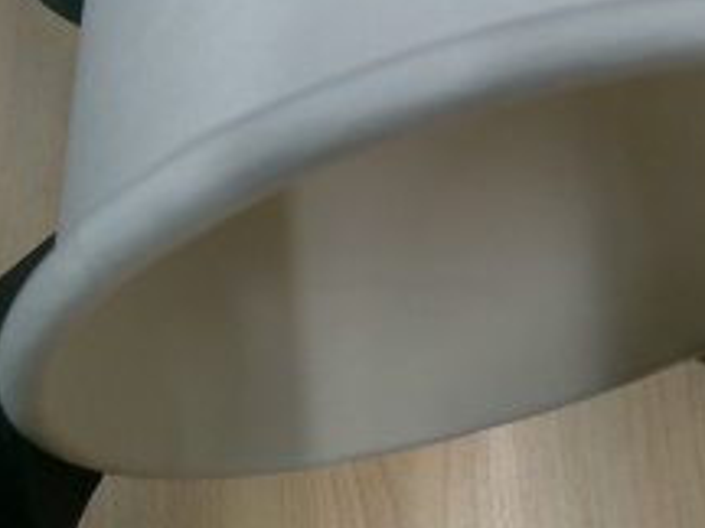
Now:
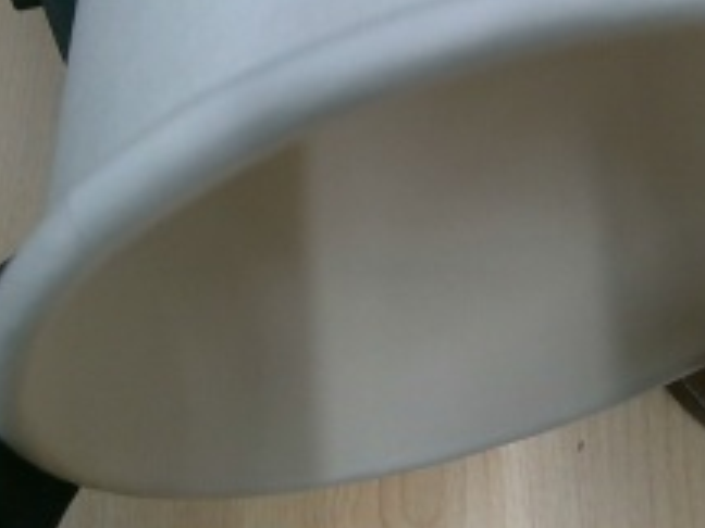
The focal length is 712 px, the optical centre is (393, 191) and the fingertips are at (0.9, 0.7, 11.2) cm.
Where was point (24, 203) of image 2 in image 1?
[13, 151]
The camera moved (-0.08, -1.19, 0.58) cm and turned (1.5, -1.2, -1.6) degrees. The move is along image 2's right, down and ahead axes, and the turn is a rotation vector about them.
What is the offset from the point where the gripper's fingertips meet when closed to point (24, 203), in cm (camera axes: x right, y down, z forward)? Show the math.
Match in image 1: (13, 151)
Lens distortion: small
Corrected for the turn = (13, 151) rotated by (-1.5, 1.2, 1.6) degrees = (33, 160)
Parallax in y = 160 - 203 = -43 px
Pixels from centre = 160 - 191 = -31 px
Depth = (focal length * move down - pixels from centre * move ahead) / parallax = (712 * (-1.19) - (-31) * 0.58) / (-43) = (-847.28 - (-17.98)) / (-43) = -829.3 / (-43) = 19.3 cm
Right of the camera = (x - centre x) * depth / focal length = (24 - 393) * 19.3 / 712 = -10.0 cm
Down from the camera = (y - centre y) * depth / focal length = (203 - 191) * 19.3 / 712 = 0.3 cm
From the fingertips = (right, down, depth) - fingertips = (-10.0, 0.3, 19.3) - (0.9, 0.7, 11.2) = (-10.9, -0.4, 8.1) cm
Between the fingers? no
